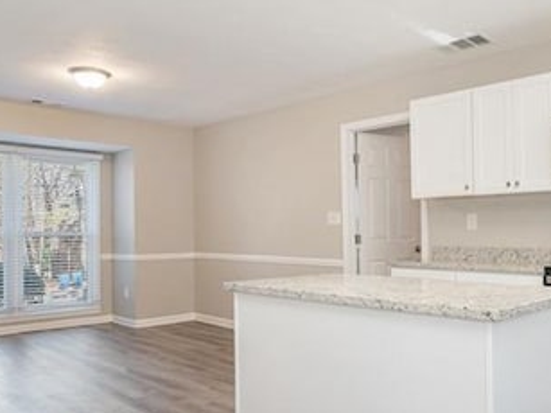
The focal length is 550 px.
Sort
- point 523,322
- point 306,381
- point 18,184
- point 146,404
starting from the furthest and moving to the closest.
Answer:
point 18,184 > point 146,404 > point 306,381 > point 523,322

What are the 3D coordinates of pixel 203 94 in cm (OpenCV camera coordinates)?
(-68, -109, 561)

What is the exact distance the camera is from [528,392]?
1.59 m

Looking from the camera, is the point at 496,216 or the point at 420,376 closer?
the point at 420,376

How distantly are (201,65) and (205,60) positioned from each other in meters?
0.15

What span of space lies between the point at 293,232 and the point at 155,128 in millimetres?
2422

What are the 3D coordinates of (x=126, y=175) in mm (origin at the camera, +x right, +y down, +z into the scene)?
(-1807, -366, 7092)

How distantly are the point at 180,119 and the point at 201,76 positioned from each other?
77.2 inches

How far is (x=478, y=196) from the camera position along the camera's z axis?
13.4 ft

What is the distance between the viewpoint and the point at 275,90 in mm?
5429

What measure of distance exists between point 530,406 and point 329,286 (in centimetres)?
82

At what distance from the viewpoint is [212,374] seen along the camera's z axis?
173 inches

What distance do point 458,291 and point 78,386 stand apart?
329cm

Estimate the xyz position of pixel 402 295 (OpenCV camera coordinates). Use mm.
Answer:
(420, 292, 1753)

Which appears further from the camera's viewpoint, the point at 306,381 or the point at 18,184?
the point at 18,184

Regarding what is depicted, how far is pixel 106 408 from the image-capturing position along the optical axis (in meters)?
3.60

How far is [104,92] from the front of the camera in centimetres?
561

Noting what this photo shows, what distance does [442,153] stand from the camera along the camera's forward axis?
3972 mm

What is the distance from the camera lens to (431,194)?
405 cm

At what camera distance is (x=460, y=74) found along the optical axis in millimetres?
4371

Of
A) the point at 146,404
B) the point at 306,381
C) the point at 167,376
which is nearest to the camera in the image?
the point at 306,381

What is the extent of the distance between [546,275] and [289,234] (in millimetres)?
3173

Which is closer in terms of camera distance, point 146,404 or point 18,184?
point 146,404
